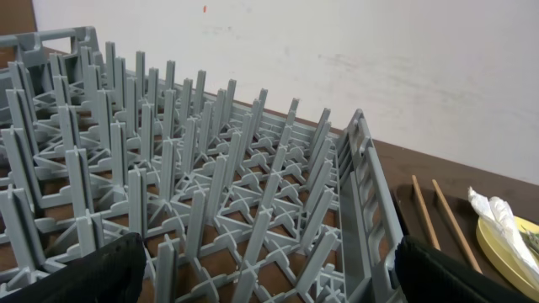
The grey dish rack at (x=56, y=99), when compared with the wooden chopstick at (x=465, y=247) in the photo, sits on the left.
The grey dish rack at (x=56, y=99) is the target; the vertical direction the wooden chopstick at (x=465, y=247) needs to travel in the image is up.
